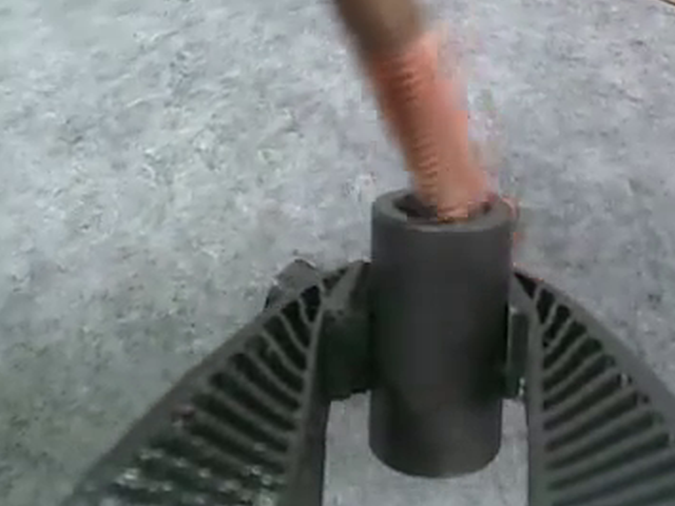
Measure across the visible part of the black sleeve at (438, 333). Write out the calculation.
Actual size ≈ 1.9 cm
Opposite edges: (369, 333), (508, 333)
Apparent size = 508 - 369 = 139 px
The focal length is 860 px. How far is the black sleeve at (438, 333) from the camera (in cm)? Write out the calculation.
Depth = focal length × actual size / apparent size = 860 × 1.9 / 139 = 11.8 cm
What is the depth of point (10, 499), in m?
0.22
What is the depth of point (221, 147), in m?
0.28
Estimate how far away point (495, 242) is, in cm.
11.6
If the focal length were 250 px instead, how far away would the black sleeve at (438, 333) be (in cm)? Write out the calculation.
Depth = focal length × actual size / apparent size = 250 × 1.9 / 139 = 3.4 cm
